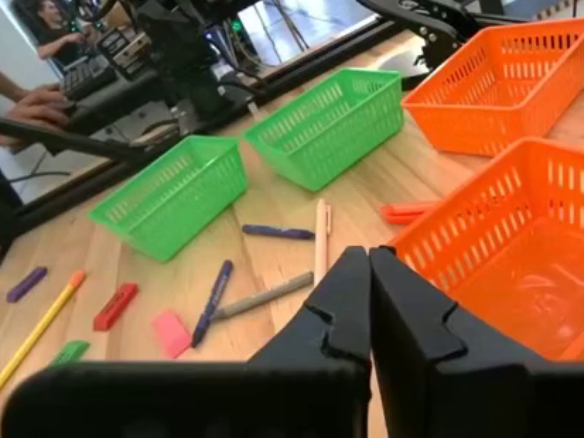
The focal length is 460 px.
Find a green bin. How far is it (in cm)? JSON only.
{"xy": [176, 197], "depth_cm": 44.4}
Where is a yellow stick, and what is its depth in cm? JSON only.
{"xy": [78, 277], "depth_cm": 49.3}
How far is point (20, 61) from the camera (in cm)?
416.1
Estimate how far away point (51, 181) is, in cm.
85.9
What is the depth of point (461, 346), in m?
0.062
